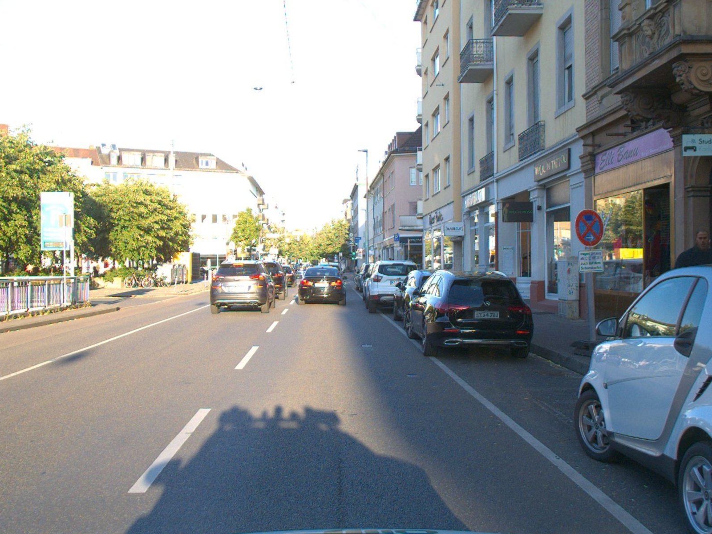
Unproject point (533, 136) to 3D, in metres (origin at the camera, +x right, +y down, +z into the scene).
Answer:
(5.38, -3.78, 21.89)

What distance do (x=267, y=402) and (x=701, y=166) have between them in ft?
29.0

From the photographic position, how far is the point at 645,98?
12.7 meters

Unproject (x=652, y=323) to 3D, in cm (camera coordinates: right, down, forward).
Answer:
(219, 40, 536)

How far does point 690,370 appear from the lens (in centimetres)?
445

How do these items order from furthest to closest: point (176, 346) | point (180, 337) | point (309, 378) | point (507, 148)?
point (507, 148), point (180, 337), point (176, 346), point (309, 378)

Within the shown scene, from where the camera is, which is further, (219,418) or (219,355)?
(219,355)

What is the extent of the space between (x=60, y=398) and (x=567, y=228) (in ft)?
68.3

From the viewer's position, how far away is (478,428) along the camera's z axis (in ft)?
23.0

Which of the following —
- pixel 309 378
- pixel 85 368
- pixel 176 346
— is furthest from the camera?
pixel 176 346

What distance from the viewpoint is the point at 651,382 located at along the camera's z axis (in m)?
4.92

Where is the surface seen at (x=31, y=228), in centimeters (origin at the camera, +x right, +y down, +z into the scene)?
(-1669, -191, 3665)

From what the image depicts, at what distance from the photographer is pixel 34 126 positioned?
37821 mm

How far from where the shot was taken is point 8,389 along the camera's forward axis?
9.08m

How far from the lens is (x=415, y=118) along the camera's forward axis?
47.4 m

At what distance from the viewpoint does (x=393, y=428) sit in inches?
271

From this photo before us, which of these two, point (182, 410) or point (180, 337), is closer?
point (182, 410)

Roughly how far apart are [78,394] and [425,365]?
17.5 ft

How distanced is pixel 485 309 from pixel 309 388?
3.87 m

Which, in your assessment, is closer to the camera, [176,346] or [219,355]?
[219,355]

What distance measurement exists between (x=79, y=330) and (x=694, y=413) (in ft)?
53.7

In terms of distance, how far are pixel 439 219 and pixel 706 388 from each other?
36.2 m

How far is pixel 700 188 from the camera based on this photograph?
1264 cm
